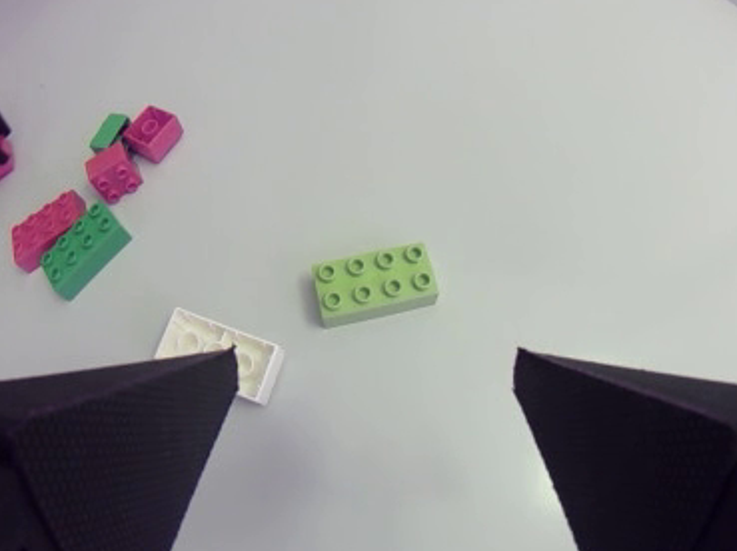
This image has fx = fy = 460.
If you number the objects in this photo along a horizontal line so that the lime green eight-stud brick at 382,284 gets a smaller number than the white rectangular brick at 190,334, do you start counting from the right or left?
Right.
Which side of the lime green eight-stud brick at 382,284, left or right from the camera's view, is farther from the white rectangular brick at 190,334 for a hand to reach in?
Right.
